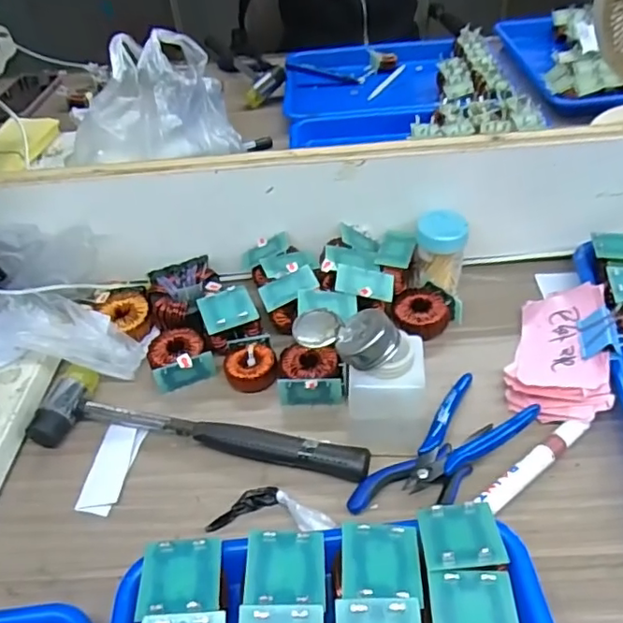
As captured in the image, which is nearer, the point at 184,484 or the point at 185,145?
the point at 184,484

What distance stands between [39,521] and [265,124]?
64.8cm

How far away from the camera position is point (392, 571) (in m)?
0.325

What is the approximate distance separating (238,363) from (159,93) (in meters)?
0.313

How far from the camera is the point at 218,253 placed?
564 millimetres

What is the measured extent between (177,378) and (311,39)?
0.988m

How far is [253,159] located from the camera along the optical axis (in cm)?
51.3

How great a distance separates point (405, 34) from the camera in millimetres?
1254

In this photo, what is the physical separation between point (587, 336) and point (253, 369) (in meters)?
0.271

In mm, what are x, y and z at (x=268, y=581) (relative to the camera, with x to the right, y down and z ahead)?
(-24, 151, 321)

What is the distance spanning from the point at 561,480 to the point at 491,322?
6.35 inches

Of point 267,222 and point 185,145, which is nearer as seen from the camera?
point 267,222

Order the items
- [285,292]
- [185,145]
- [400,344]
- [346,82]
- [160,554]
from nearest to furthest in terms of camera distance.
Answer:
[160,554]
[400,344]
[285,292]
[185,145]
[346,82]

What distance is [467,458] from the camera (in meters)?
0.402

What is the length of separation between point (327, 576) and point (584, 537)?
178mm

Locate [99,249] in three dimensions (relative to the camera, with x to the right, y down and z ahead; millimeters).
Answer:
(-206, -61, 559)

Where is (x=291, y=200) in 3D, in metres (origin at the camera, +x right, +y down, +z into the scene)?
(-0.019, -0.102, 0.530)

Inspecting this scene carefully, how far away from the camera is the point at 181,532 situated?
1.313 feet

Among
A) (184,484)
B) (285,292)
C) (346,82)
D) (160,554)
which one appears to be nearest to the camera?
(160,554)

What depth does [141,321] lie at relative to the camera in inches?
20.74

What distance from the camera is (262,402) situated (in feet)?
1.613

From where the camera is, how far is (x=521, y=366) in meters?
0.476
